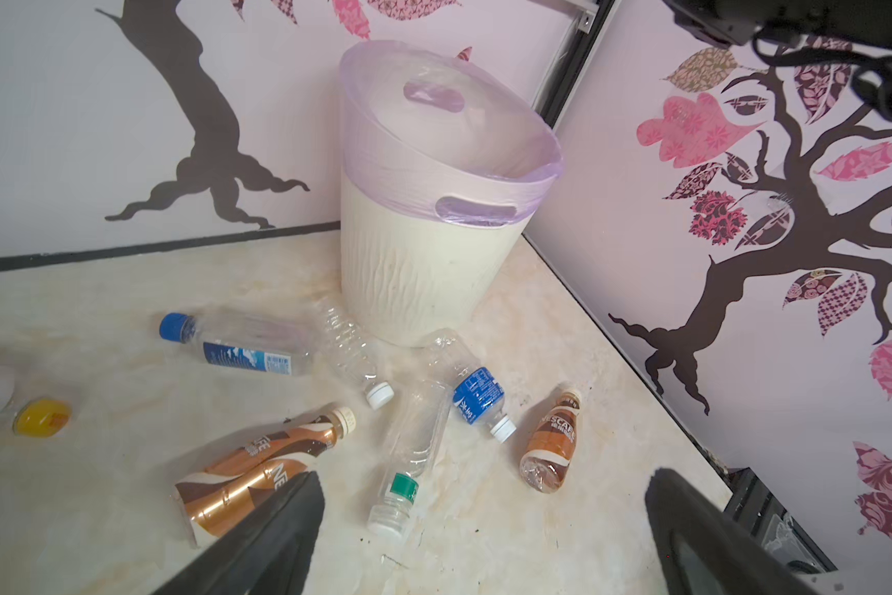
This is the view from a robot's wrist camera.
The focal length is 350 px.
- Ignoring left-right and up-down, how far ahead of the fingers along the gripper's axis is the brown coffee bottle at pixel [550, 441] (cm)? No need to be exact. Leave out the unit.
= 26
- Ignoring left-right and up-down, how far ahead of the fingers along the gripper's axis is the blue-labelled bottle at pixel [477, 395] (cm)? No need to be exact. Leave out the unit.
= 29
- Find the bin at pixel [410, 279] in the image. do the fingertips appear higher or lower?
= lower
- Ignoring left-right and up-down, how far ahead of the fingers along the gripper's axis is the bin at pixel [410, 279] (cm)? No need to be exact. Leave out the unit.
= 32
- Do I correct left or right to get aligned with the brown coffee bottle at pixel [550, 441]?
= right
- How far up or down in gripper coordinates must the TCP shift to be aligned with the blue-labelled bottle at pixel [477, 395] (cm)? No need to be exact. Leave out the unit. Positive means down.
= 23
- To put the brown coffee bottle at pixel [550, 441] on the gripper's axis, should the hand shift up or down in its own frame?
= down
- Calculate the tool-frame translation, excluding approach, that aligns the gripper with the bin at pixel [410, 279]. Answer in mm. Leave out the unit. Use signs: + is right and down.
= [-84, 83]
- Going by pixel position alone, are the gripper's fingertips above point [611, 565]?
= yes
